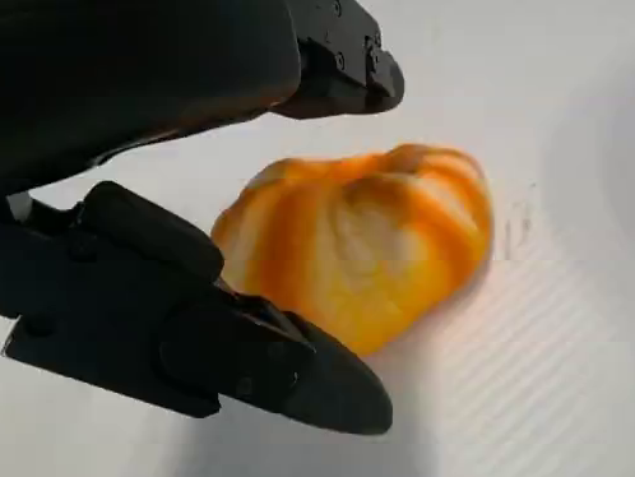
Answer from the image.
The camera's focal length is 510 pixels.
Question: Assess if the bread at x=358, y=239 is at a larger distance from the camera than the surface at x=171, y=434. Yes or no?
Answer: No

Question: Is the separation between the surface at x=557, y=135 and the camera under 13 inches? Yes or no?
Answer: Yes

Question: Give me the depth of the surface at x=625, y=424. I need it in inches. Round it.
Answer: 6 inches

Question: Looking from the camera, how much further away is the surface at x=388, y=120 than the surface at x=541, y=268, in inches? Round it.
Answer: 3 inches

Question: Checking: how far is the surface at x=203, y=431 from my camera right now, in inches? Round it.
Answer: 7 inches

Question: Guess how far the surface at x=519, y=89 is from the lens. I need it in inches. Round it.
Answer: 10 inches

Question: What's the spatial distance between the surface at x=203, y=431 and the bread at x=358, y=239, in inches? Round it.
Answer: 4 inches

